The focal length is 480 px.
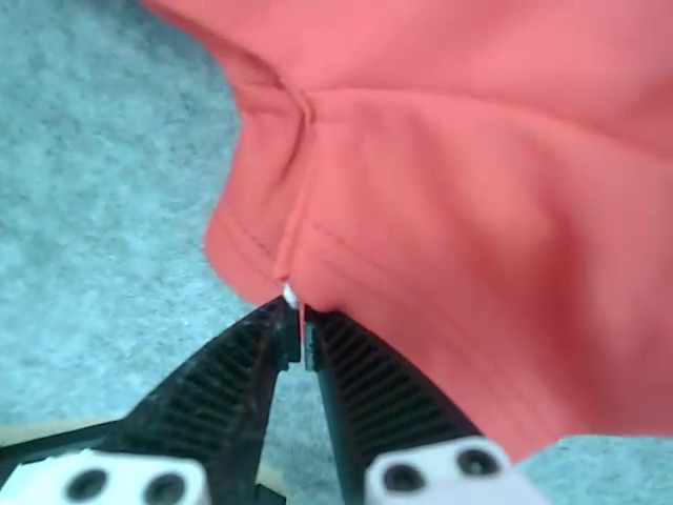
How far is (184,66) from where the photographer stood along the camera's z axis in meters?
0.106

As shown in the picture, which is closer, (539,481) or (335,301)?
(335,301)

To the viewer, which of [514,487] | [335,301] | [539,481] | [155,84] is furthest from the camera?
[539,481]

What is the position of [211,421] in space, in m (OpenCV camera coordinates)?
(-0.022, 0.032, 0.087)

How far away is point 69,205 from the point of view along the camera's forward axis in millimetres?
123

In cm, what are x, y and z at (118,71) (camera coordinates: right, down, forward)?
(-4.7, -4.0, 10.7)

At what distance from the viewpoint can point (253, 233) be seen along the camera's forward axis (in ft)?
0.409

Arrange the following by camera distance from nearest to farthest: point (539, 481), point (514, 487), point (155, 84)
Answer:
point (514, 487) < point (155, 84) < point (539, 481)

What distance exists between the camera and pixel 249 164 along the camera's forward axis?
0.384 ft

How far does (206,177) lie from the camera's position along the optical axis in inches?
4.64

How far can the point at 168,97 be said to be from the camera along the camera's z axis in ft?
0.358

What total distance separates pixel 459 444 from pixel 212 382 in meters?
0.049

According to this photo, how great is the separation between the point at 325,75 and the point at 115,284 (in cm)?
8.1

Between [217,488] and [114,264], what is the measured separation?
77 mm

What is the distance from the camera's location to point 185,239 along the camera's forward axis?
0.414 ft

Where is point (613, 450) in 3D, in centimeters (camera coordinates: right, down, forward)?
(9.2, 6.6, 15.5)

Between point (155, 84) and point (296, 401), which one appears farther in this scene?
point (296, 401)

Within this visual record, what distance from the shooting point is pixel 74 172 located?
0.390 feet

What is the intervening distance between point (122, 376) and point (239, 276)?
2.21 inches

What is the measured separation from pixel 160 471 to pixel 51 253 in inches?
3.23

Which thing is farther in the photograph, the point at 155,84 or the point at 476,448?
the point at 155,84

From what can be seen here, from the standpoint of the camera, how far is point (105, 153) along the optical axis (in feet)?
0.382
